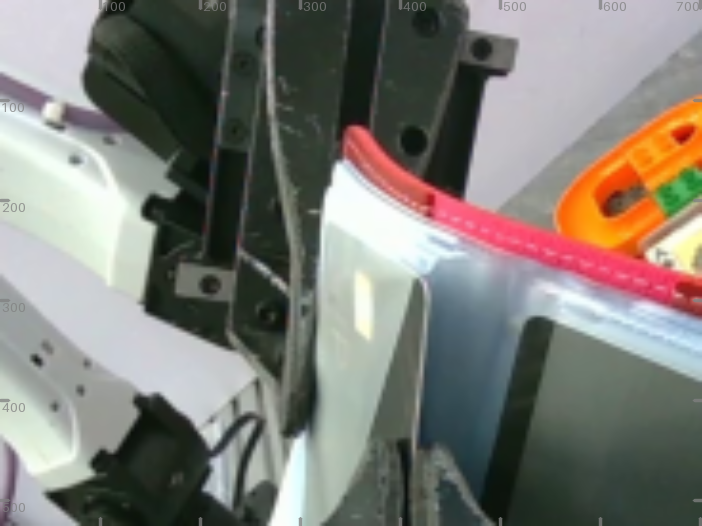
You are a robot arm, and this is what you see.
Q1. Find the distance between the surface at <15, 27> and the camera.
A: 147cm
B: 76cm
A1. B

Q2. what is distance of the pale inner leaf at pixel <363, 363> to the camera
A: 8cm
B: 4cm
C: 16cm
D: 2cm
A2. C

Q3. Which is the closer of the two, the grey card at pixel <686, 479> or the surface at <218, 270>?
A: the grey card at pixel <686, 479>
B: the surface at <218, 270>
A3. A

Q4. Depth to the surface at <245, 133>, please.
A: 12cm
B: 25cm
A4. B

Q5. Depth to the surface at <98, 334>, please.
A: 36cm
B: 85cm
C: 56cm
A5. B

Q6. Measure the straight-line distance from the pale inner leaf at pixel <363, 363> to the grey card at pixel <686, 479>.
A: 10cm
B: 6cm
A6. B

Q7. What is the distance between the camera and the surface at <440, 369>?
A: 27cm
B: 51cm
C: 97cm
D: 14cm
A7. D

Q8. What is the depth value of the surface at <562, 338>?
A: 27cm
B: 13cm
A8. B

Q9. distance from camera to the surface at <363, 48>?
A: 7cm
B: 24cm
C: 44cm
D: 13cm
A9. B

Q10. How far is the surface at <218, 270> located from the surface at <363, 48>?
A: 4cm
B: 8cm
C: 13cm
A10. B

